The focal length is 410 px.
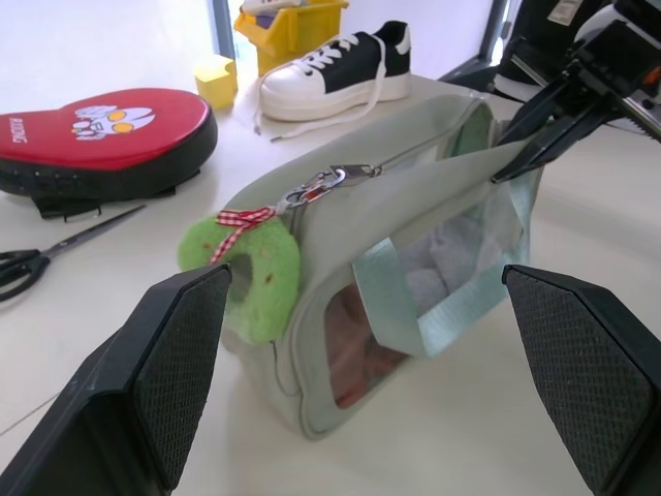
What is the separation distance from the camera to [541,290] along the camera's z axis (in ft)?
0.280

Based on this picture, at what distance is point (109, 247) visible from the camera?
390 mm

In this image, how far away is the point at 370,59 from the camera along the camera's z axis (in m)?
0.587

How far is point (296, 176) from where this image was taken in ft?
0.638

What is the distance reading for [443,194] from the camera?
204mm

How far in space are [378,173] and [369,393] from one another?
0.151m

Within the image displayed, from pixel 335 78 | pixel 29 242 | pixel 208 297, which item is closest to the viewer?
pixel 208 297

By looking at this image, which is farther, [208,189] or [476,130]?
[208,189]

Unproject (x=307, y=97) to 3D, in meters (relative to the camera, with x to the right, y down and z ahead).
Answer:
(-0.032, -0.212, 0.567)

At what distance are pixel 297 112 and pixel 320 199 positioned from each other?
0.427 metres

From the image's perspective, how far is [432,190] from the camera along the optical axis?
20.0 cm

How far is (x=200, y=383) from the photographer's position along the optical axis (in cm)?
8.0

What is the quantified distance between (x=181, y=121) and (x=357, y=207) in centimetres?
34.6

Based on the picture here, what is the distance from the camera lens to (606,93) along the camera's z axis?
227mm

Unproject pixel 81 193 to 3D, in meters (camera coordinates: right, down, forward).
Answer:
(-0.252, -0.057, 0.408)

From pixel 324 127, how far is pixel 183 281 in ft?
1.742

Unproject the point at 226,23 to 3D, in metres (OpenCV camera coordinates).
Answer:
(-0.230, -0.503, 0.895)

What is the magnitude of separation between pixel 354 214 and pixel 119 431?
0.134m

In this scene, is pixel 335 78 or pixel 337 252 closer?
pixel 337 252

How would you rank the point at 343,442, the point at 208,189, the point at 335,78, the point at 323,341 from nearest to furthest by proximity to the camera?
the point at 323,341
the point at 343,442
the point at 208,189
the point at 335,78

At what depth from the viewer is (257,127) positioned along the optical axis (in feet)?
1.886

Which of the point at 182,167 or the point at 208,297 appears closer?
the point at 208,297

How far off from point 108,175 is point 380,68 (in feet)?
1.320
